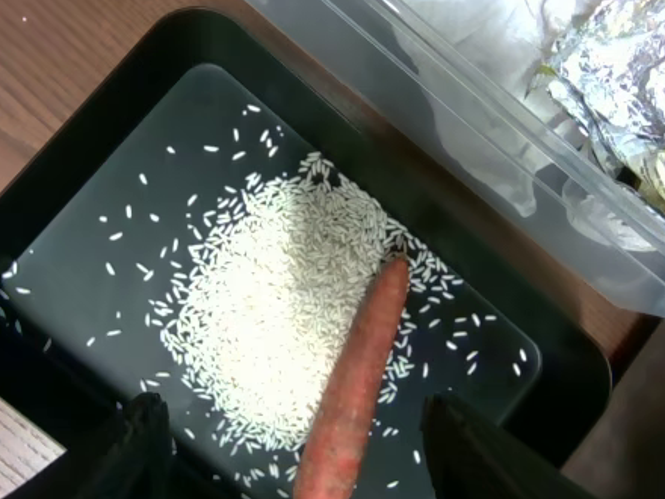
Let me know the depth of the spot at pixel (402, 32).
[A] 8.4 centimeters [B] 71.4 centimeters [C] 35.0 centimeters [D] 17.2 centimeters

[D] 17.2 centimeters

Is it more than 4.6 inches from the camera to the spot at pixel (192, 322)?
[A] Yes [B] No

[A] Yes

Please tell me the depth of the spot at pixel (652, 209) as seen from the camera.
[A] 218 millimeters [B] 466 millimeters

[A] 218 millimeters

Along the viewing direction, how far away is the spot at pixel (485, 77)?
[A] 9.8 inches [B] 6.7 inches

[B] 6.7 inches

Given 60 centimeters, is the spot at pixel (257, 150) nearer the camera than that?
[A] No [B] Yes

[B] Yes

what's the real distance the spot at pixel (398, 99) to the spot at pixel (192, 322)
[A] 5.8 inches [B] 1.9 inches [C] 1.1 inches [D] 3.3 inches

[A] 5.8 inches

